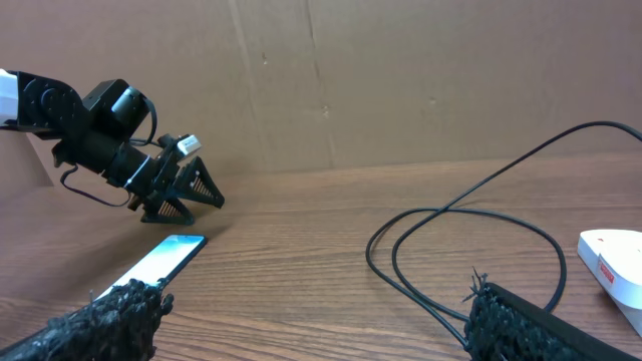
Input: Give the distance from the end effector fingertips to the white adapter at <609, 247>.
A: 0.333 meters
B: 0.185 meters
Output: A: 0.333 meters
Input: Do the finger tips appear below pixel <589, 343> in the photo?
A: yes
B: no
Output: B: no
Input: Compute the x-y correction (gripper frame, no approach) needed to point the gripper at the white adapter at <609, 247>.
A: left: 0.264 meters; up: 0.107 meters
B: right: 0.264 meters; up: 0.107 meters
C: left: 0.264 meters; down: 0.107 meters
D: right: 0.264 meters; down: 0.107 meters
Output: D: right: 0.264 meters; down: 0.107 meters
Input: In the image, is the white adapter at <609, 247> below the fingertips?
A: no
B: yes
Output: A: no
